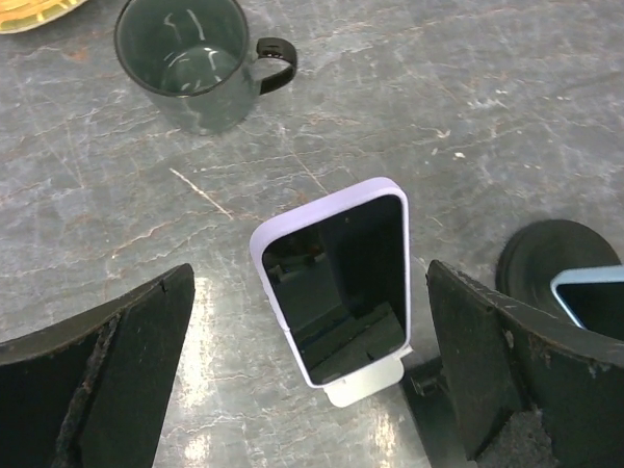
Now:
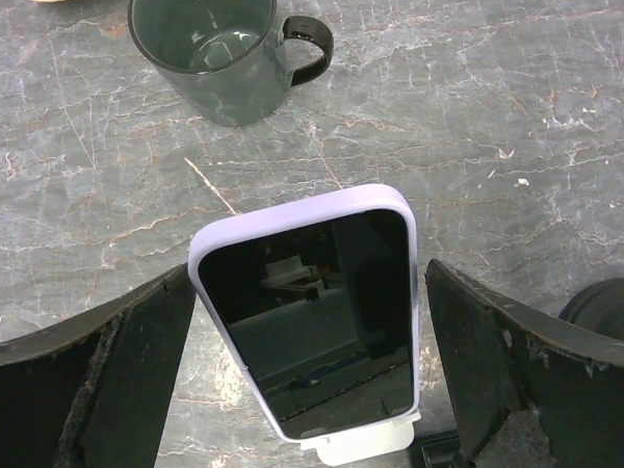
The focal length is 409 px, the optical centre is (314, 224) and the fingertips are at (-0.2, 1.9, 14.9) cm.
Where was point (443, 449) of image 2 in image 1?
[428, 375]
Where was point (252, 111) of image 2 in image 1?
[227, 120]
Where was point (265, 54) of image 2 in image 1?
[243, 73]
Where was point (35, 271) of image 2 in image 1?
[42, 292]
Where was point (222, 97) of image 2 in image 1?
[206, 113]
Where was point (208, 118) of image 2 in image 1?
[186, 129]
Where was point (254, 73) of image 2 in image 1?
[231, 89]
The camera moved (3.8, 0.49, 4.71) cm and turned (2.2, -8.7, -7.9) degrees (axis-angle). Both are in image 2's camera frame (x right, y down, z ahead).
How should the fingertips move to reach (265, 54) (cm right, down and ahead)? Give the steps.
Same point in image 1: (243, 73)
Lens distortion: small
Corrected for the turn = (243, 73) rotated by (-2.2, 8.7, 7.9) degrees = (326, 88)
Parallax in x = 326 - 265 = 61 px
Pixels from centre = 326 - 314 = 12 px
Depth = (focal length * move right - pixels from centre * move ahead) / parallax = (409 * 3.8 - 12 * 4.71) / 61 = (1554.2 - 56.52) / 61 = 1497.68 / 61 = 24.6 cm
Right of the camera = (x - centre x) * depth / focal length = (265 - 314) * 24.6 / 409 = -2.9 cm
Down from the camera = (y - centre y) * depth / focal length = (54 - 224) * 24.6 / 409 = -10.2 cm
Offset = (right, down, depth) - fingertips = (-2.9, -10.2, 24.6) - (-0.2, 1.9, 14.9) = (-2.7, -12.1, 9.7) cm
Would closing now pinch that exact spot? no
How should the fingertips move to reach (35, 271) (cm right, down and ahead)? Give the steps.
Same point in image 1: (42, 292)
Lens distortion: small
Corrected for the turn = (42, 292) rotated by (-2.2, 8.7, 7.9) degrees = (116, 271)
Parallax in x = 116 - 35 = 81 px
Pixels from centre = 116 - 314 = -198 px
Depth = (focal length * move right - pixels from centre * move ahead) / parallax = (409 * 3.8 - (-198) * 4.71) / 81 = (1554.2 - (-932.58)) / 81 = 2486.78 / 81 = 30.7 cm
Right of the camera ≈ -21.2 cm
Down from the camera ≈ 3.6 cm
Offset = (right, down, depth) - fingertips = (-21.2, 3.6, 30.7) - (-0.2, 1.9, 14.9) = (-21.0, 1.7, 15.8) cm
Would closing now pinch that exact spot? no
